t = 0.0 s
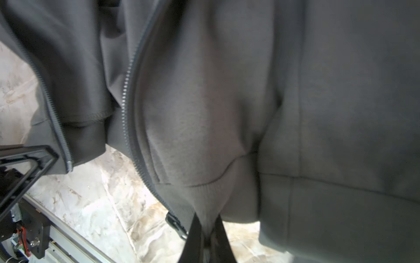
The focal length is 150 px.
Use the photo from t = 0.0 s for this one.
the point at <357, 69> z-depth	8.3 cm.
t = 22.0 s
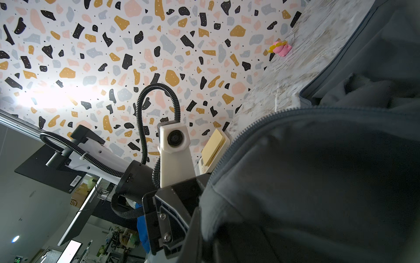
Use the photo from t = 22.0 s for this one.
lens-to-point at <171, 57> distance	61.1 cm.
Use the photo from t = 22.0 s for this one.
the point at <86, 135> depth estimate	31.0 cm.
